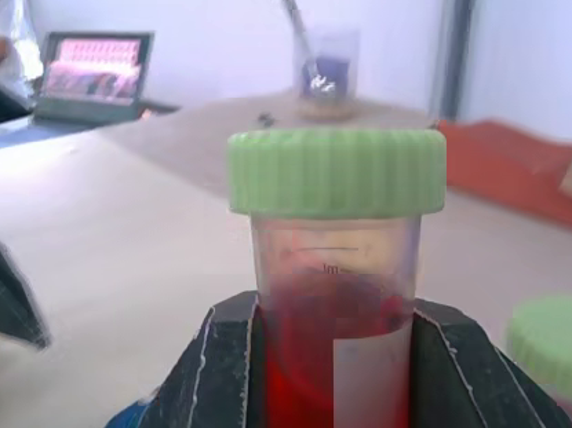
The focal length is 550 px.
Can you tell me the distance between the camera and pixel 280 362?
82 mm

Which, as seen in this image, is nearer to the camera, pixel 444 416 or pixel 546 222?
pixel 444 416

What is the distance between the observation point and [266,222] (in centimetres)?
7.8

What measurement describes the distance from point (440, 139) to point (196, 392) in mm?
47

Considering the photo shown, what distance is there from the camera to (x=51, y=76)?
1.137 meters

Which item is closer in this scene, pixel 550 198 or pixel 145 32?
pixel 550 198

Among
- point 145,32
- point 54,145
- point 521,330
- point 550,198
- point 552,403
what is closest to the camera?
point 552,403

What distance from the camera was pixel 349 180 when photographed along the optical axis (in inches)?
2.81

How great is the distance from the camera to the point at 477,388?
2.58 inches

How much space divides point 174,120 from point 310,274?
714 mm

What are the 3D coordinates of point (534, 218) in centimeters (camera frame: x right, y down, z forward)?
(21.2, 0.4, 46.3)

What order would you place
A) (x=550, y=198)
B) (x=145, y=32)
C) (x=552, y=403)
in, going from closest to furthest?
(x=552, y=403), (x=550, y=198), (x=145, y=32)

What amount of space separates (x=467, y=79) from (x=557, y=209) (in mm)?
554

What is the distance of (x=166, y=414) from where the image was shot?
0.206 feet

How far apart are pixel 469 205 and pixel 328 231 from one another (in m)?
0.447

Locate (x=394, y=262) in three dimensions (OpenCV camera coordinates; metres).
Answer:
(0.016, 0.007, 0.078)

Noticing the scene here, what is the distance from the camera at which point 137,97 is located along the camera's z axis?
1.035 metres

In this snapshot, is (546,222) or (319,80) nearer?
(546,222)

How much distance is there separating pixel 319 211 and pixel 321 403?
0.098 ft

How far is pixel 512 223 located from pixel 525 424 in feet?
1.411

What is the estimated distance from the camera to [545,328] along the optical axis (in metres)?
0.145

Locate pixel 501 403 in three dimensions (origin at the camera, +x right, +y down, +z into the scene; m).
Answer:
(0.026, 0.023, 0.063)

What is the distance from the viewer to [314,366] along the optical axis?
0.079 metres
